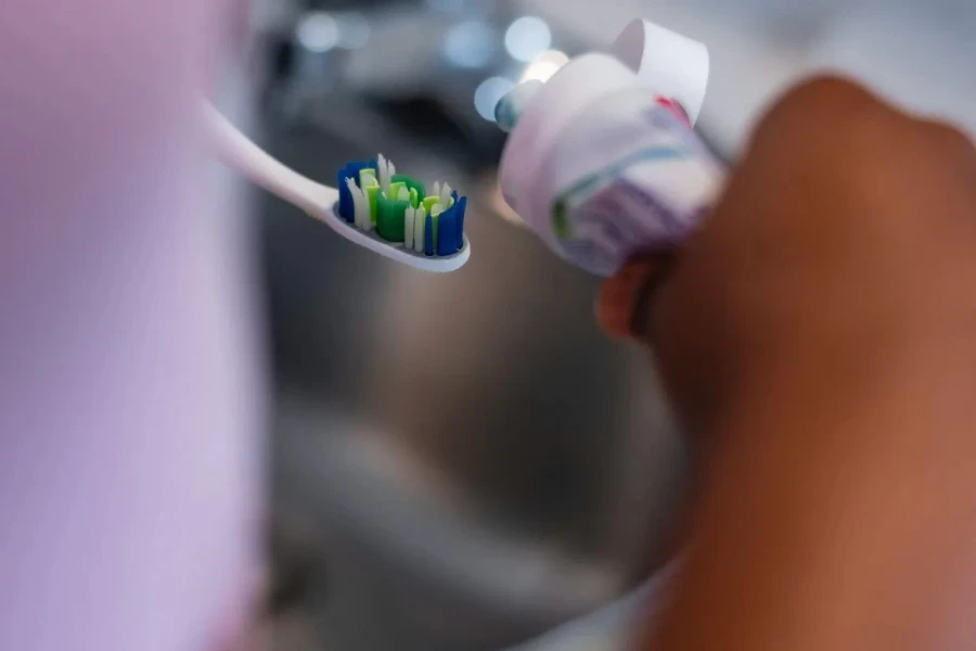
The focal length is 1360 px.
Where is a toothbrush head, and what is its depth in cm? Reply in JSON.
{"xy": [402, 216], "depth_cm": 28.1}
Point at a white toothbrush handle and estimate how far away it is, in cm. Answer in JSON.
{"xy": [266, 167], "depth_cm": 29.6}
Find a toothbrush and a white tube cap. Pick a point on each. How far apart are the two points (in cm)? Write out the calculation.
Toothbrush: at (360, 202), depth ≈ 28.2 cm
White tube cap: at (666, 63), depth ≈ 25.5 cm
Offset across the image ≈ 6.4 cm
Depth offset = 28.2 - 25.5 = 2.7 cm
Total distance = sqrt(offset across the image^2 + depth offset^2) = sqrt(6.4^2 + 2.7^2) = 6.9 cm
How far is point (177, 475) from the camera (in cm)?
24.6
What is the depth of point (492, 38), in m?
0.383
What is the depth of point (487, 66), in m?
0.378
